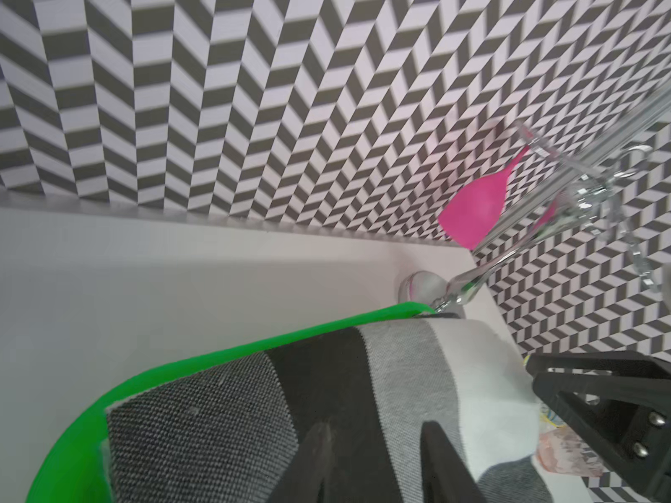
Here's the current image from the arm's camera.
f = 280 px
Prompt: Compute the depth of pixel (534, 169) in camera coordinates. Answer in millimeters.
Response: Somewhere near 577 millimeters.

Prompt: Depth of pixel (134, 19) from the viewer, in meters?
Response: 0.229 meters from the camera.

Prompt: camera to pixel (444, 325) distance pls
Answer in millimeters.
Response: About 294 millimeters.

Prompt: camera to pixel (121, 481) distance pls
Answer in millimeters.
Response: About 140 millimeters.

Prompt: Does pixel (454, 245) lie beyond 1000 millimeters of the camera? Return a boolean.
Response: false

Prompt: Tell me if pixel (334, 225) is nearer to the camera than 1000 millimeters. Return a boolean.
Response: true

